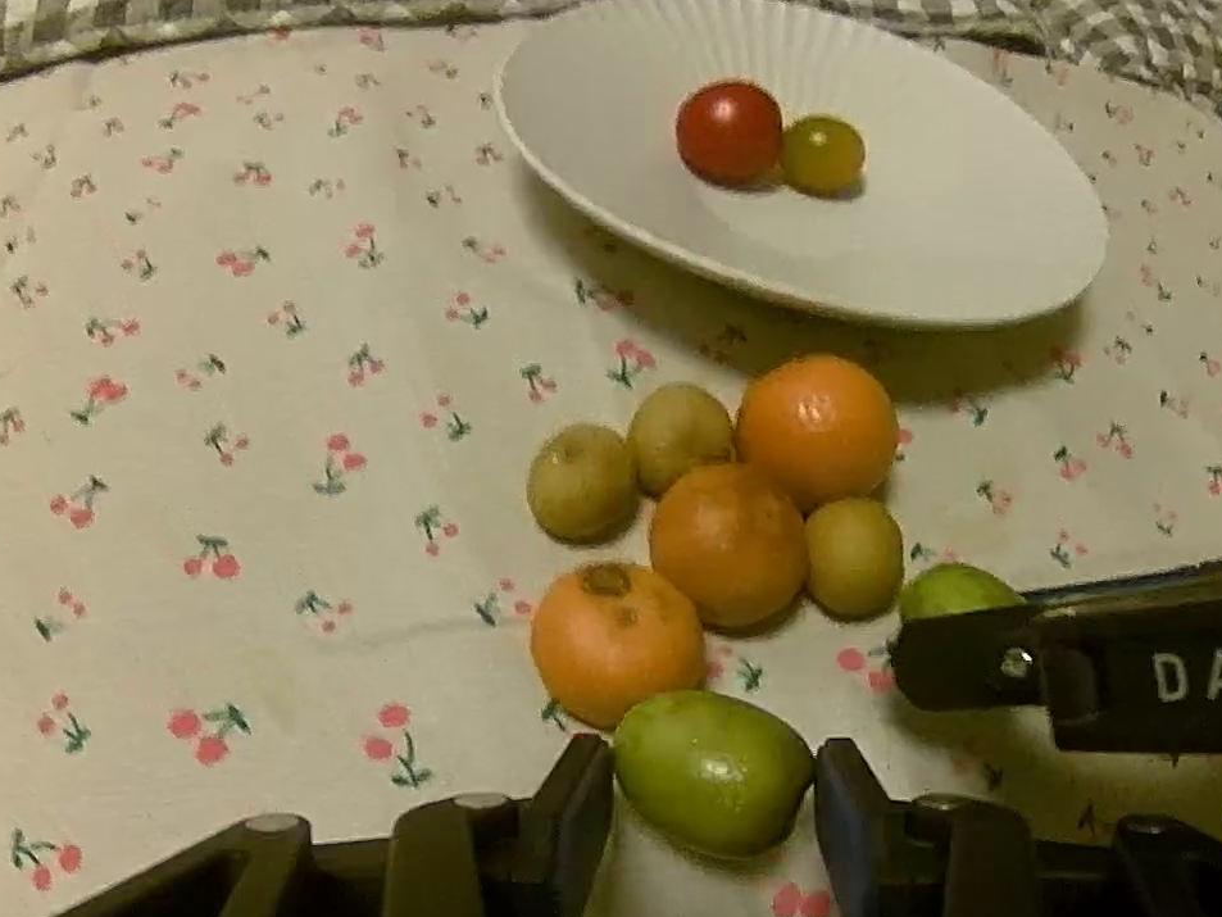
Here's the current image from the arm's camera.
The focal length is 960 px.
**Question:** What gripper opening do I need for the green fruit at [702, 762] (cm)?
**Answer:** About 3.3 centimeters.

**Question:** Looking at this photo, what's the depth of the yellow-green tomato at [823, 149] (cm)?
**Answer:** 32.2 centimeters from the camera.

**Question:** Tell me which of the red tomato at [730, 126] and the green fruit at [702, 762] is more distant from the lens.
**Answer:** The red tomato lies farther out.

